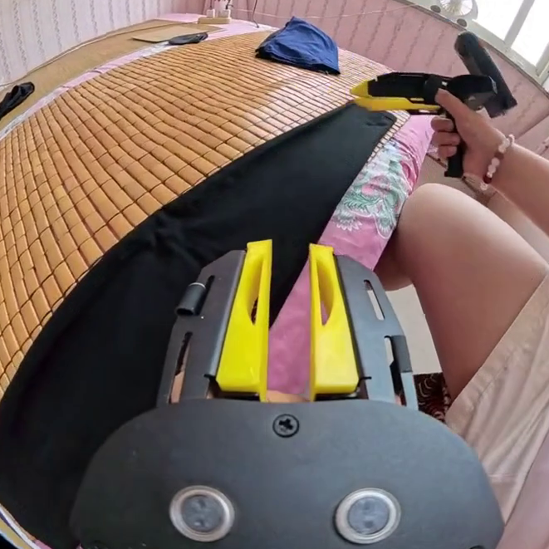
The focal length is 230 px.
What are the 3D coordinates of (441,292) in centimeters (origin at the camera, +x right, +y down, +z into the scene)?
(23.2, 3.2, 27.7)

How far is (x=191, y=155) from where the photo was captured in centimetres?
33.8

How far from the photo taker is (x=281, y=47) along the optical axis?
0.539m

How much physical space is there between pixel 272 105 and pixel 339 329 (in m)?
0.519

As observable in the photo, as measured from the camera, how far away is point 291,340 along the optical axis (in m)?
0.251

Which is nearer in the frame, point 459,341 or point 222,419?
point 222,419

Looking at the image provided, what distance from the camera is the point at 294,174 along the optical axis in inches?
12.95

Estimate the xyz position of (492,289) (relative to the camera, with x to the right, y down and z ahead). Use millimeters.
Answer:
(260, 28, 205)

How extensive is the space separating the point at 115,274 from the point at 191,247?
0.097m

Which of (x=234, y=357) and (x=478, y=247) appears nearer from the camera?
(x=234, y=357)

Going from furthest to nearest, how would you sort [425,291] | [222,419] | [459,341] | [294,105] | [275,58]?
[275,58] > [294,105] > [425,291] > [459,341] > [222,419]

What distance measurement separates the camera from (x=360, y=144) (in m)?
0.387

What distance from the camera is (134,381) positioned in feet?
0.656

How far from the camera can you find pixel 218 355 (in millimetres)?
72

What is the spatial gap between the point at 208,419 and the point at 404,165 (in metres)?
0.523

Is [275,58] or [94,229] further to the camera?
[275,58]

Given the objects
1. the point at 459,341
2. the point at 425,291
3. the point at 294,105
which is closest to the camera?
the point at 459,341

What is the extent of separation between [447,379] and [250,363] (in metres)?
0.324

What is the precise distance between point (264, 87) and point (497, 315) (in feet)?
2.138

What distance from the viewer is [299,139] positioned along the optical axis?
14.44 inches

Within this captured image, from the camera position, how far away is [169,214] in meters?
0.284

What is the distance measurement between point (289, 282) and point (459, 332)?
0.227 meters

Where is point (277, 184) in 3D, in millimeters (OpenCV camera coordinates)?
(4, -127, 318)
